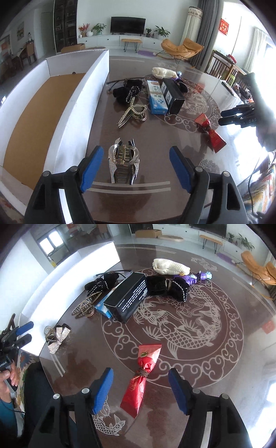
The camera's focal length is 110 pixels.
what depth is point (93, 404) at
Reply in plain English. Roughly 6.3 cm.
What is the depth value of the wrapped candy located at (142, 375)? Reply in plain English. It's roughly 15.8 cm from the lens.
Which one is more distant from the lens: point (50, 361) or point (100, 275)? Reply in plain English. Probably point (100, 275).
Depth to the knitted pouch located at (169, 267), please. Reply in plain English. The camera is 21.9 cm from the knitted pouch located at (169, 267).
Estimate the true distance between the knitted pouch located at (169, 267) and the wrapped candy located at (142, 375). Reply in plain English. 26.8 cm
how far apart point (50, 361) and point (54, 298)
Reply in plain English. That's roughly 19.0 cm.
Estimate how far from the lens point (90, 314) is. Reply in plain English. Close to 24.3 cm.
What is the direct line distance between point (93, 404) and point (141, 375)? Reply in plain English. They're about 10.3 cm apart.
